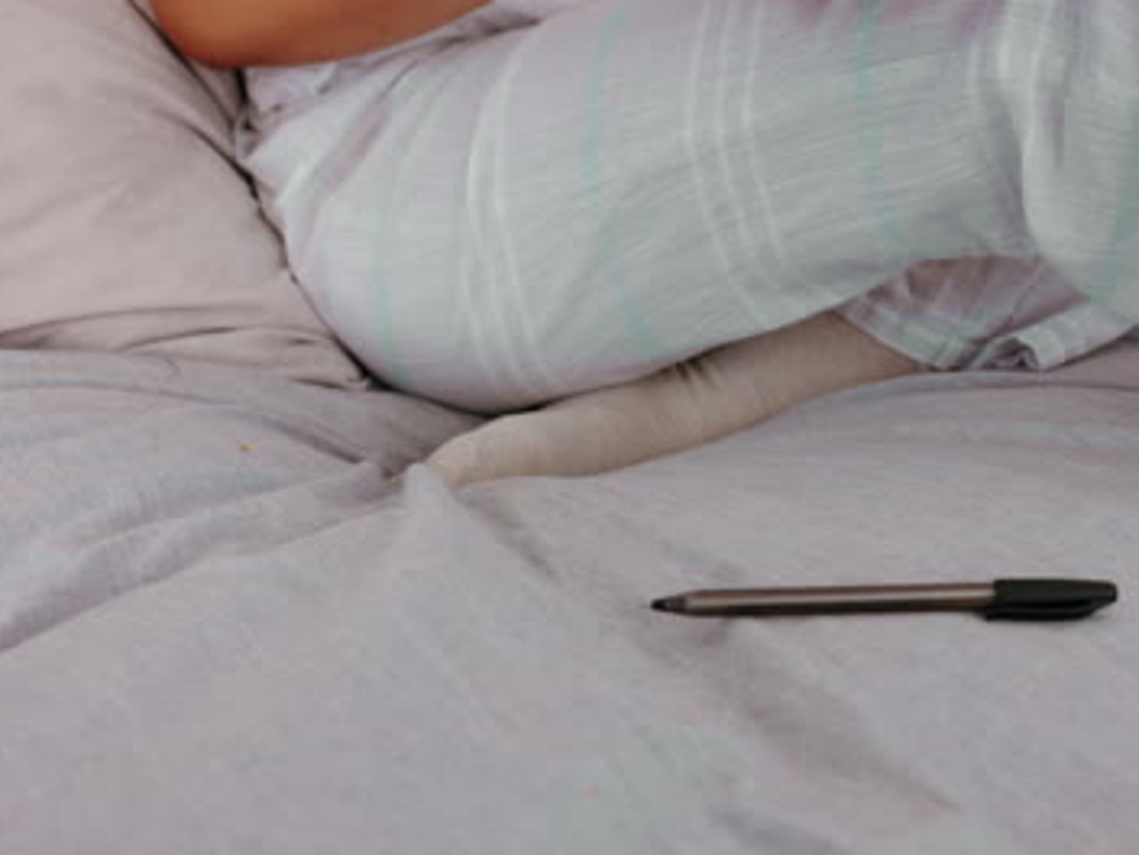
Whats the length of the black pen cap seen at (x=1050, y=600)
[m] 0.041 m
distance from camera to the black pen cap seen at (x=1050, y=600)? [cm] 67.5 cm
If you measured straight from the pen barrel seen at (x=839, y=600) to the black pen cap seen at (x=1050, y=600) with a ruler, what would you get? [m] 0.064 m
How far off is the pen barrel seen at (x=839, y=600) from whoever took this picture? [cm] 67.7 cm
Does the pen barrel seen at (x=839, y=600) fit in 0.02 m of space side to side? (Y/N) Y
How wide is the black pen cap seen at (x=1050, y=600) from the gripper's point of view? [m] 0.012 m
